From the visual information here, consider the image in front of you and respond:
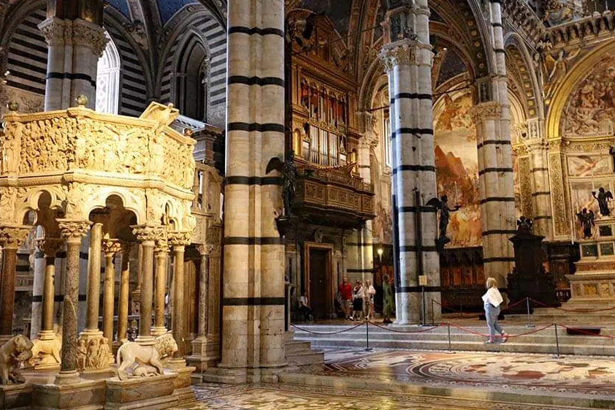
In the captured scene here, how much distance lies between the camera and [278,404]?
616cm

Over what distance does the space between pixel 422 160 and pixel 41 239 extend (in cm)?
908

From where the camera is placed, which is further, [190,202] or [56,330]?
[56,330]

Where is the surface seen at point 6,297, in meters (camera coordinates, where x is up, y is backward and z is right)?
(-1.04, -6.71, -3.40)

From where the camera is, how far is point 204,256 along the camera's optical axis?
9.15 meters

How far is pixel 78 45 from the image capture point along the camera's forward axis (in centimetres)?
1209

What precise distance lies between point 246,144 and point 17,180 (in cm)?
325

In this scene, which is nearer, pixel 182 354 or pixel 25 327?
pixel 182 354

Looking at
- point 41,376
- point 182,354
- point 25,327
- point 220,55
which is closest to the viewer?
point 41,376

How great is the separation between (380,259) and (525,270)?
7019 mm

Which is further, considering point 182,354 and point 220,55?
point 220,55

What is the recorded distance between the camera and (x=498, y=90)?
717 inches

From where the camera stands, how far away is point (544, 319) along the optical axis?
14106mm

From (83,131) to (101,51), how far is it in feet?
23.3

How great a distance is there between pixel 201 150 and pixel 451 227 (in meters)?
12.7

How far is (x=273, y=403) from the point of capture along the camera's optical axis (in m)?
6.23

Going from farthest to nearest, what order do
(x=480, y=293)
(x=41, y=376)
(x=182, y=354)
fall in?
(x=480, y=293)
(x=182, y=354)
(x=41, y=376)

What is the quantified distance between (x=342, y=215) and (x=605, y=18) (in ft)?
42.1

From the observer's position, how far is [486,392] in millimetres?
6054

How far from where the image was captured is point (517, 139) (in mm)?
24157

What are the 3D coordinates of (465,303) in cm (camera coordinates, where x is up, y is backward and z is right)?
(-394, -2234, 633)

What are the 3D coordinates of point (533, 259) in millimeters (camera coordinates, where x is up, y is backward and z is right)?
(-1647, -16652, 6797)

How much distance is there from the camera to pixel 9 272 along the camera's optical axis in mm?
6712
